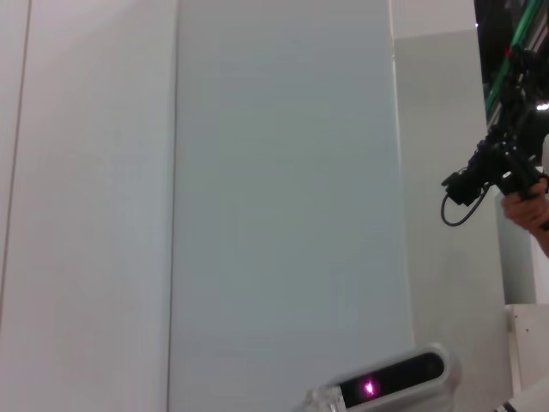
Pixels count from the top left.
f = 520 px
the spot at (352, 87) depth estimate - 0.89 m.
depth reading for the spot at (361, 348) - 0.81 m.
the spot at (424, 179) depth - 1.89 m.
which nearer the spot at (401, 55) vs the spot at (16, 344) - The spot at (16, 344).
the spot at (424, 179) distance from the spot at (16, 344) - 1.60 m.
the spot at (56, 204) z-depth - 0.60 m.
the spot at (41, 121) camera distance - 0.59 m.
